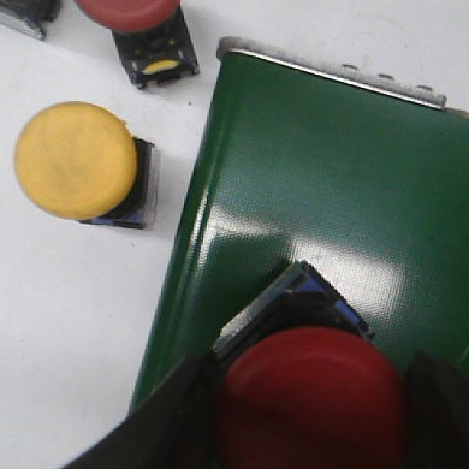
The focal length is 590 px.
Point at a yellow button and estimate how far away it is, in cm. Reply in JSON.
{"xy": [75, 150], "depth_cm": 19.2}
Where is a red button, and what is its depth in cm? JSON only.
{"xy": [313, 399], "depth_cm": 11.8}
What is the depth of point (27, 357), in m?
0.259
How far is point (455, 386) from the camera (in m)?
0.109
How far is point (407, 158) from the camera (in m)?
0.206
